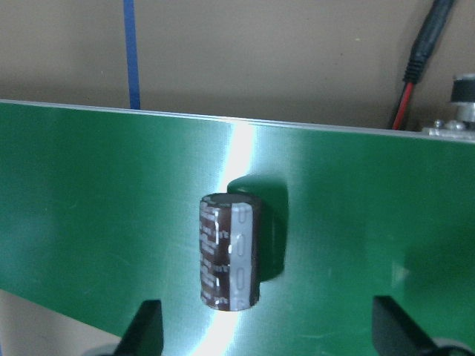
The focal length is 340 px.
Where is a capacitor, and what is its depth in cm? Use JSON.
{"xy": [228, 215], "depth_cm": 15.3}
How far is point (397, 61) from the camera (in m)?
0.198
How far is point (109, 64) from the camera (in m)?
0.279
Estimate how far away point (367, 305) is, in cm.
15.9
